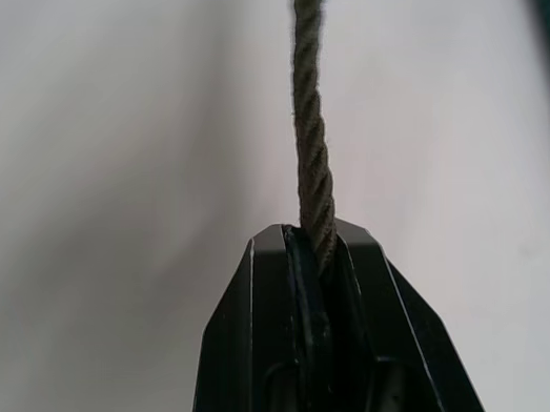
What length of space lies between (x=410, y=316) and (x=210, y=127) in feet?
0.31

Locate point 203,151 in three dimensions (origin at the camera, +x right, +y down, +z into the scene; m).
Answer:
(-0.023, -0.018, 0.134)

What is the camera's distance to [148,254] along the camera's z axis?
12.1 centimetres

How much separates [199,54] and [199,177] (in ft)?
0.15

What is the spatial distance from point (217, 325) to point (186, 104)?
0.306 ft

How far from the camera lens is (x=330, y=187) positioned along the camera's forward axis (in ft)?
0.25

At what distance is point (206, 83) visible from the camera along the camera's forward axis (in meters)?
0.14

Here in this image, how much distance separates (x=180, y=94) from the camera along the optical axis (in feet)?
0.45

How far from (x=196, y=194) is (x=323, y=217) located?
65 mm

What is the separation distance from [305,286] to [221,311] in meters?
0.01

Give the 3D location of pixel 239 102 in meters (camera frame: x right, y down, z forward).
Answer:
(-0.012, -0.035, 0.139)

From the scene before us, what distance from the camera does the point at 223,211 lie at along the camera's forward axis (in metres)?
0.13

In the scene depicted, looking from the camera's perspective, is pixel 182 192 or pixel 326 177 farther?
pixel 182 192

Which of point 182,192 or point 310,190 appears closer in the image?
point 310,190

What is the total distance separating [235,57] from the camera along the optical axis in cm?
14.2

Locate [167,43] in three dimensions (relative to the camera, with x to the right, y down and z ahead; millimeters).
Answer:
(-37, -56, 142)

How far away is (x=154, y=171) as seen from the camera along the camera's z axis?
0.13 meters

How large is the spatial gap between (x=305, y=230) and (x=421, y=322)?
0.03 metres

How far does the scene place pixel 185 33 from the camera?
5.66 inches

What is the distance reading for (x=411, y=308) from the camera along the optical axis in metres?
0.06
